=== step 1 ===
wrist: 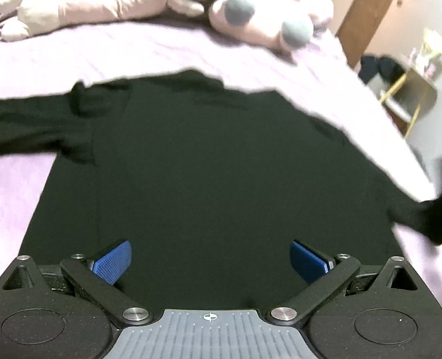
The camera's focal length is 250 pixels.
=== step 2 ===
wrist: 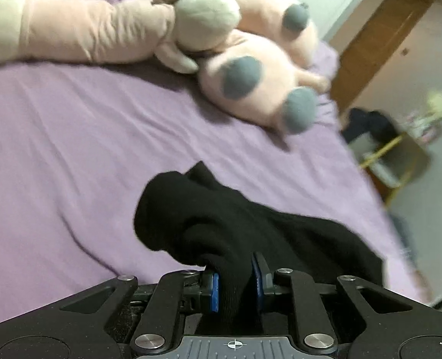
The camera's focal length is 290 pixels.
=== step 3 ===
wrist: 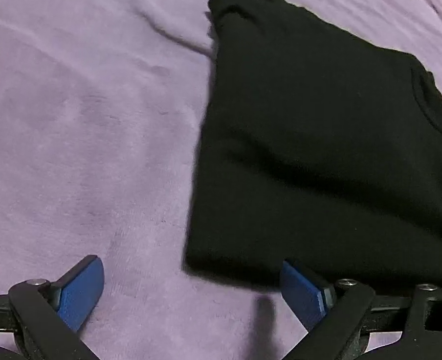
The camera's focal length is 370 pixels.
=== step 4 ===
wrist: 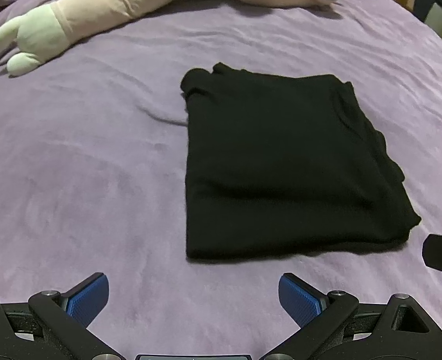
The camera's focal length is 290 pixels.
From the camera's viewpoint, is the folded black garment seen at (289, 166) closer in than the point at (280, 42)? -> yes
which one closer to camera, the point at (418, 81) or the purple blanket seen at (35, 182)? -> purple blanket seen at (35, 182)
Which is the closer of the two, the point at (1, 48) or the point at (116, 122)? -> point at (116, 122)
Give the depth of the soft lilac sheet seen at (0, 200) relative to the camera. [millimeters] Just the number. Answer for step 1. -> 177
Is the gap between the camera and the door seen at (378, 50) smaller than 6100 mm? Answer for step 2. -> yes
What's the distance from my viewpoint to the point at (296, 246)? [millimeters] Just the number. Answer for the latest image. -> 240
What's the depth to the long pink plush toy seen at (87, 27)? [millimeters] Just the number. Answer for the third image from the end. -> 464
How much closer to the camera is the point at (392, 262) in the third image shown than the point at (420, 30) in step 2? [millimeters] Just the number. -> 2076
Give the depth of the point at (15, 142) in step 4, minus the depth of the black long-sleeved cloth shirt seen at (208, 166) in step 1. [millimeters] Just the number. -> 91
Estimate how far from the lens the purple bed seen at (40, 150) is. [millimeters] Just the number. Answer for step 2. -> 320
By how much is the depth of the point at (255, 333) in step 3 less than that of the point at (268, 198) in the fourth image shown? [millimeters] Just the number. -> 105
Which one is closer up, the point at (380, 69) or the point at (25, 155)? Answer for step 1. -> point at (25, 155)
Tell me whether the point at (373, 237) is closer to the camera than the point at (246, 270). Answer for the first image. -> no
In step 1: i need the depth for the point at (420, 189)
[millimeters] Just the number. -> 458
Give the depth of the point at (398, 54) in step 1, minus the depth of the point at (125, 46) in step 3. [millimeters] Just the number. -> 1718
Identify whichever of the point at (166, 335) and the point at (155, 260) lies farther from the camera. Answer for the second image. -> point at (155, 260)
